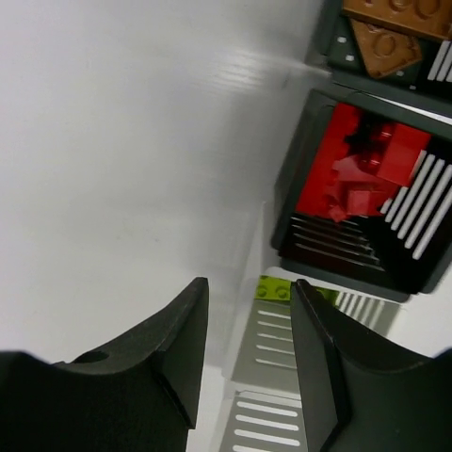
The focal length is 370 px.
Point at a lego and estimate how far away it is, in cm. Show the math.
Location: (387, 51)
Endpoints: (359, 50), (407, 35)
Apparent size = √((407 - 359)² + (50 - 35)²) = 50 px
Real size ≈ 2.9 cm
Depth = focal length · real size / apparent size = 370 · 2.9 / 50 = 21.5 cm
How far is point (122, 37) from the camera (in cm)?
23.5
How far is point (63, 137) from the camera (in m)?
0.262
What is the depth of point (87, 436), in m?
0.048
